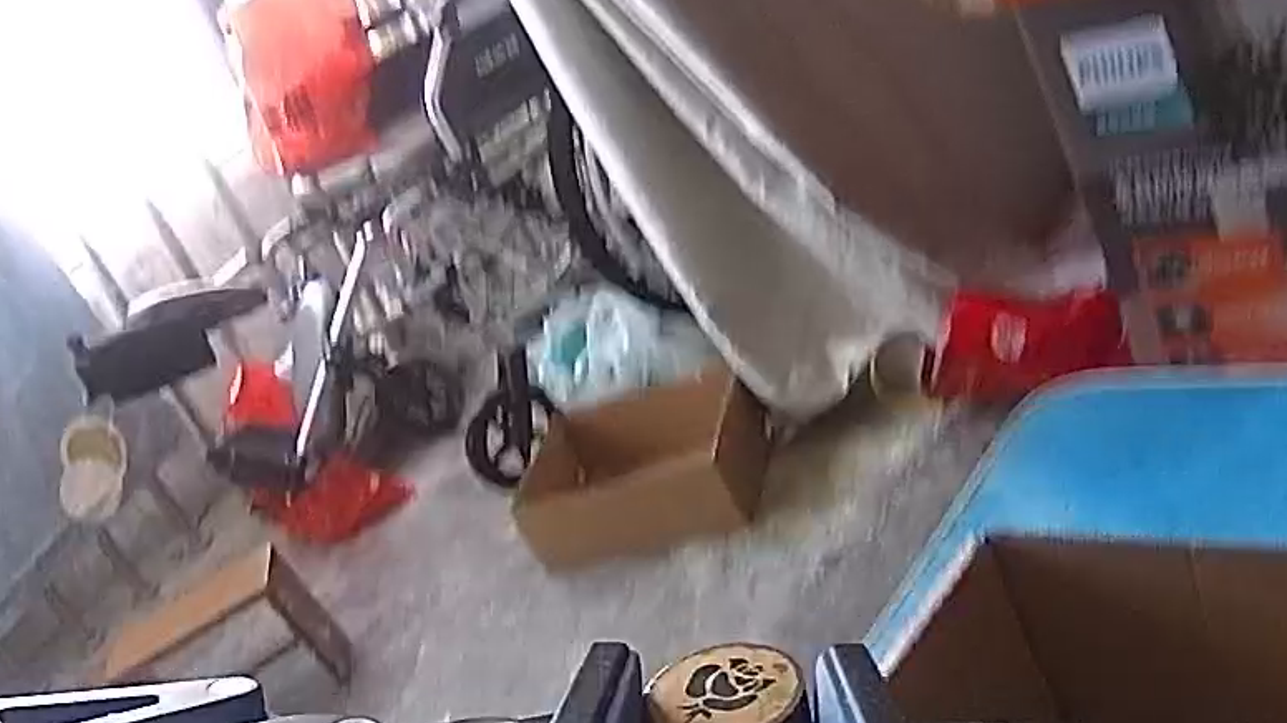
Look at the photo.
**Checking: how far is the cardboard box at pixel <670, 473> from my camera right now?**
About 60.0 inches

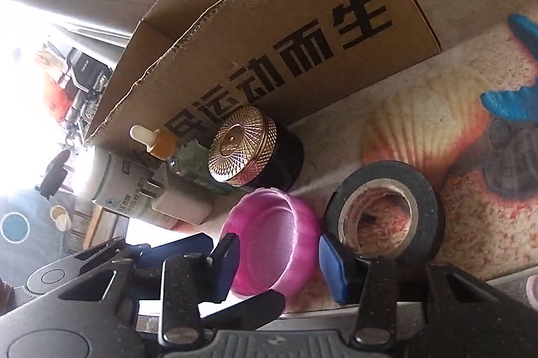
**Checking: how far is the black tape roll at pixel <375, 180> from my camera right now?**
About 6.8 inches

